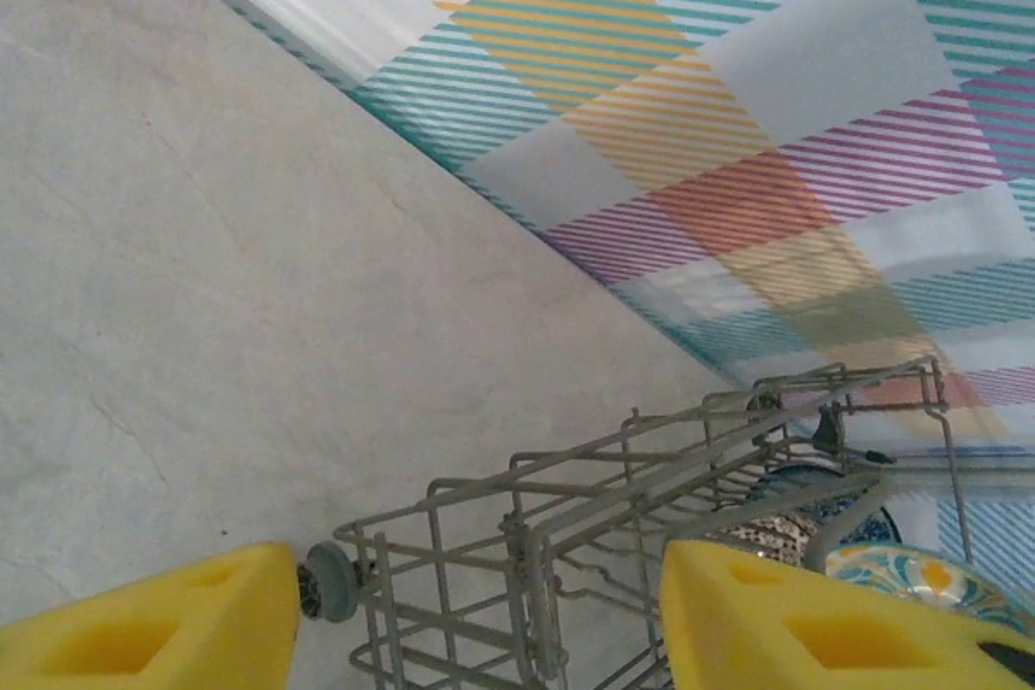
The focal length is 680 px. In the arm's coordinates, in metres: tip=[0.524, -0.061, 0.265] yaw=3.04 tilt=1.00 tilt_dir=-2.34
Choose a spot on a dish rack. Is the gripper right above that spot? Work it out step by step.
Dish rack: at (570, 547)
Going straight down, the gripper lands at: (45, 536)
Error right in the picture: about 0.294 m
Error up in the picture: about -0.016 m
Picture right, in the arm's axes = (cos(yaw), sin(yaw)) = (cos(3.04), sin(3.04)) = (-0.995, 0.101)
Picture up, in the arm's axes = (-sin(yaw), cos(yaw)) = (-0.101, -0.995)
Move = error right * picture right + error up * picture up = 0.294 * (-0.995, 0.101) + (-0.016) * (-0.101, -0.995) = (-0.291, 0.046) m
Target = tip + move = (0.524, -0.061) + (-0.291, 0.046) = (0.233, -0.015) m
Distance to move = sqrt((-0.291)^2 + 0.046^2) = 0.295 m
Lined up (within 0.02 m)? 0.295 >= 0.02, so no
